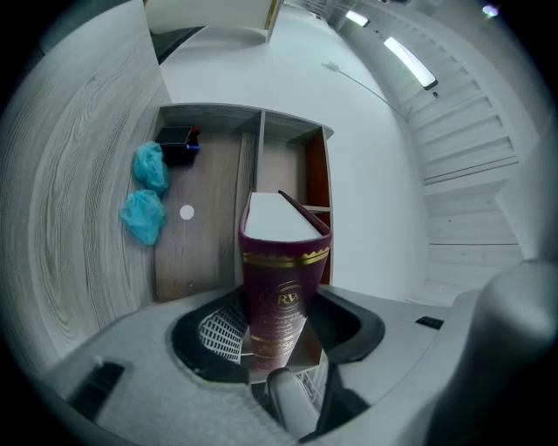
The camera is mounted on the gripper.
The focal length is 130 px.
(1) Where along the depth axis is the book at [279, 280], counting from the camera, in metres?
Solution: 0.058 meters or so.
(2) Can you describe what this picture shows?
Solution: A wide-angle view from a gripper shows its black-tipped jaws around a maroon item with gold trim, above a divided wooden tray holding a few small items, in a white room.
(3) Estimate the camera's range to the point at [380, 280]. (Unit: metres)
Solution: Approximately 0.629 meters.
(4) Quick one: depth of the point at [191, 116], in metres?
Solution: I'd estimate 0.305 meters.
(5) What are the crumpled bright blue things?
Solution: Crumpled cloth or plastic
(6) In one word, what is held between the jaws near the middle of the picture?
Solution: Book
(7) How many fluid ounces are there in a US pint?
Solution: There are 16 US fluid ounces in a US pint.
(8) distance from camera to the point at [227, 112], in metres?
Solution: The depth is 0.325 meters.
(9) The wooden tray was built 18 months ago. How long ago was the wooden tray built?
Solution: 18 months ago
